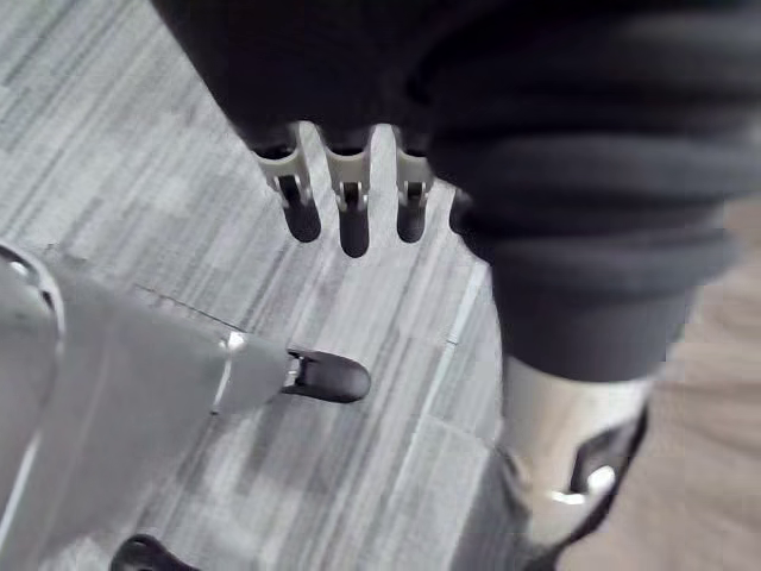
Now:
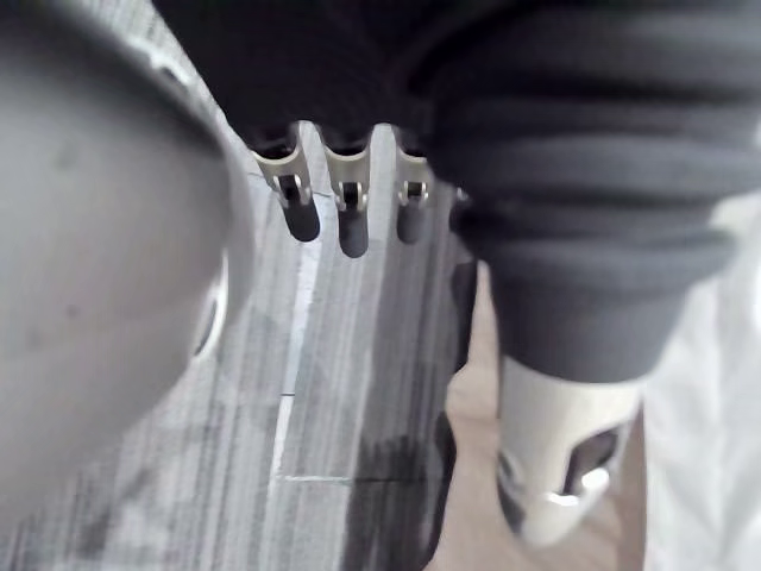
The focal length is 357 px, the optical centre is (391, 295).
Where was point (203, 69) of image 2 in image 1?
on the gripper
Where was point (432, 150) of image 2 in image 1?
on the gripper
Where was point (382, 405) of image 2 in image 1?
hidden
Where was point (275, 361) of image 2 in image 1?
[445, 309]
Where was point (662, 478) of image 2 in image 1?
out of view
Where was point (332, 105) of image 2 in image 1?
on the gripper
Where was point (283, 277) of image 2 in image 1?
hidden
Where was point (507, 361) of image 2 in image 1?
on the gripper
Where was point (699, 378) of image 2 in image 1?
out of view
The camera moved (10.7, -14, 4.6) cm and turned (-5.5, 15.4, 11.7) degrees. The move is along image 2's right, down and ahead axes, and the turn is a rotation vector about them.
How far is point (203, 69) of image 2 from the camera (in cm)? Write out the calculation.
Same point in image 1: it moves with the camera, so can't triangulate
Estimated depth: about 7.5 cm
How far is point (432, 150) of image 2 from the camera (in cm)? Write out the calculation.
Same point in image 1: it moves with the camera, so can't triangulate
Estimated depth: about 6.4 cm
